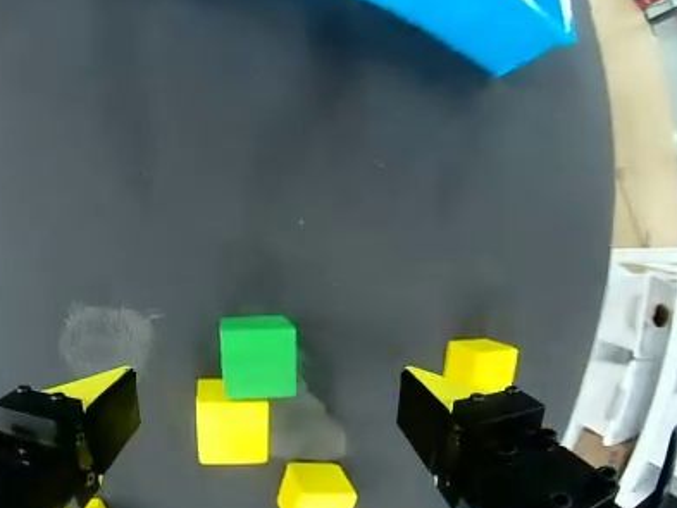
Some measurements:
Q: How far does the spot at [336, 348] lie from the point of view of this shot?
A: From where the picture was taken, the spot at [336, 348] is about 17.2 cm away.
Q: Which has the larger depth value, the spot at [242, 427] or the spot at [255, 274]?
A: Between the spot at [242, 427] and the spot at [255, 274], the more distant from the lens is the spot at [255, 274].
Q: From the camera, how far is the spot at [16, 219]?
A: The distance between the camera and the spot at [16, 219] comes out to 12.6 cm.
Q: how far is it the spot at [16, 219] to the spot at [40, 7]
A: Between the spot at [16, 219] and the spot at [40, 7], the distance is 13.2 cm.
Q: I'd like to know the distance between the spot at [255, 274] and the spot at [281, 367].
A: A straight line from the spot at [255, 274] to the spot at [281, 367] would be 4.6 cm long.
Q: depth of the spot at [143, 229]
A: The range from the camera to the spot at [143, 229] is 14.6 cm.
